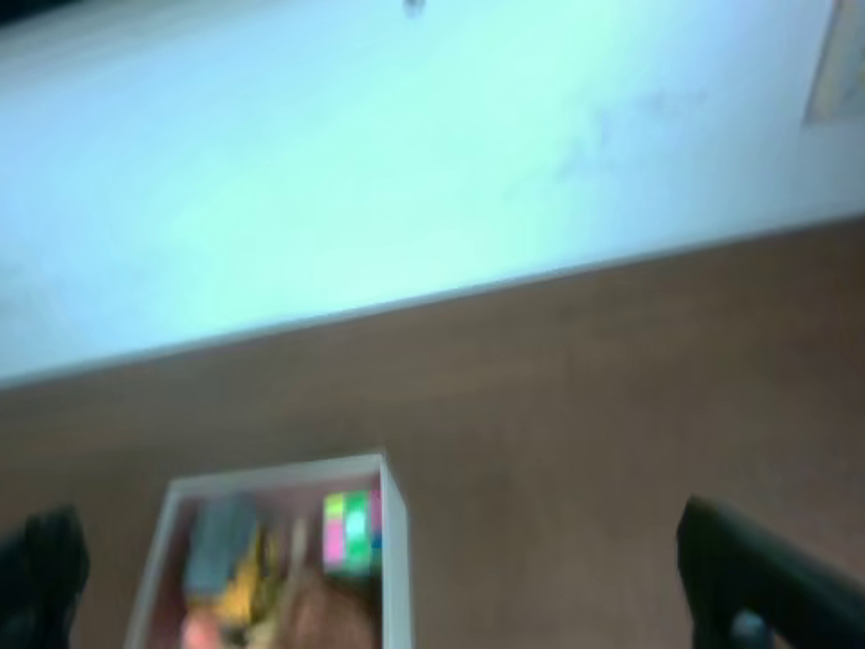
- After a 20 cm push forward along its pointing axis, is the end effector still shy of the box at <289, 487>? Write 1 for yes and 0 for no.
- 1
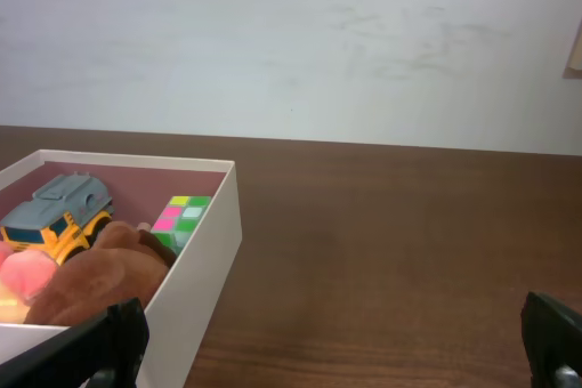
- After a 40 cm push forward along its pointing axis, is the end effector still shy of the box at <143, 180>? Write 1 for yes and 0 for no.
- 0
